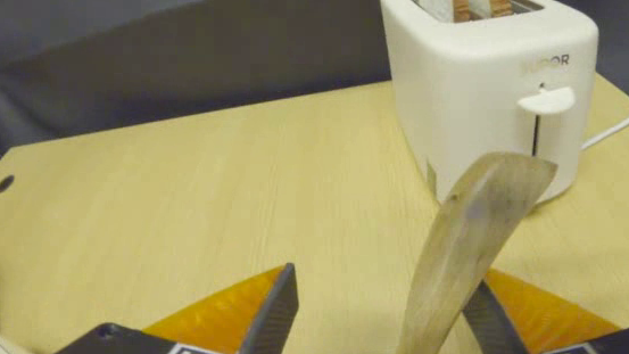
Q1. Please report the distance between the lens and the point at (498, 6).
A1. I'd say 9.1 inches.

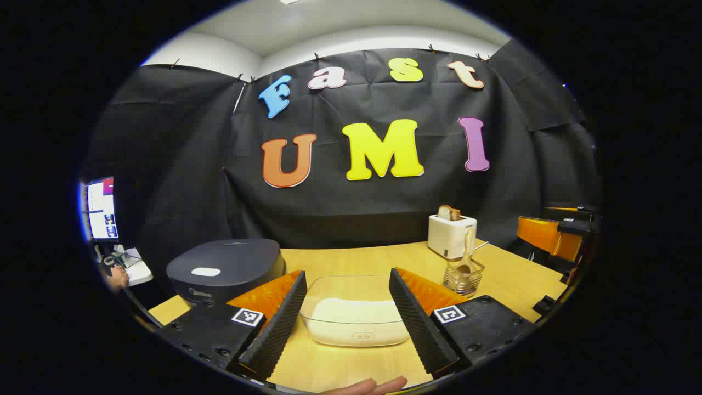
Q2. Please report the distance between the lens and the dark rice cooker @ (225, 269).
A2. I'd say 7.4 inches.

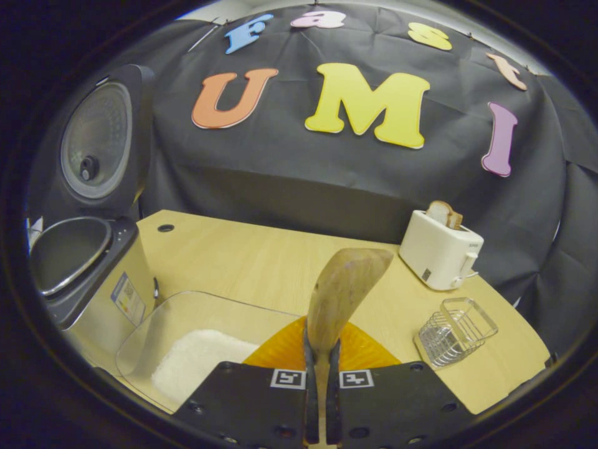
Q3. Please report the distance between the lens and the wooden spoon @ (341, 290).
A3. I'd say 3.5 inches.

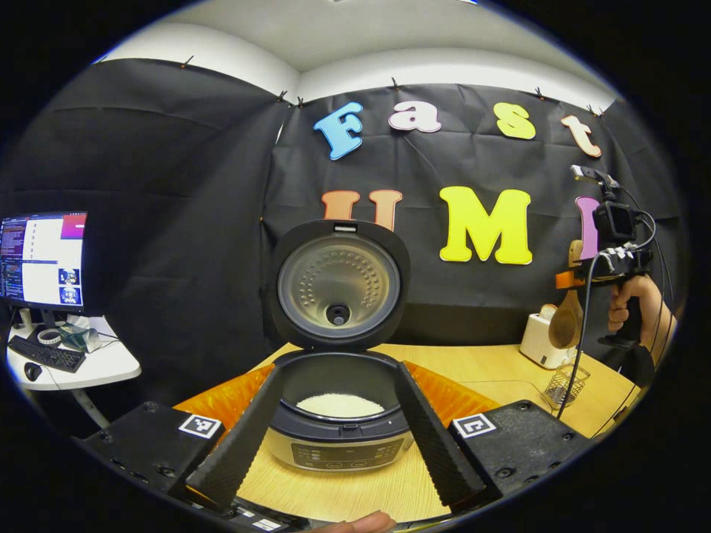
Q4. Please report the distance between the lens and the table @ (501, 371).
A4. I'd say 20.6 inches.

